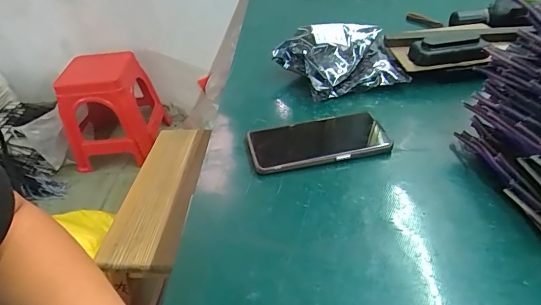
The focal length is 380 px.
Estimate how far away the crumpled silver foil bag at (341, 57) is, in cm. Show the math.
Opposite edges: (272, 52), (411, 79)
Physical size ~ 20.7 cm
Apparent size = sqrt((411 - 272)**2 + (79 - 52)**2) = 142 px
Depth = focal length * physical size / apparent size = 380 * 20.7 / 142 = 55.4 cm
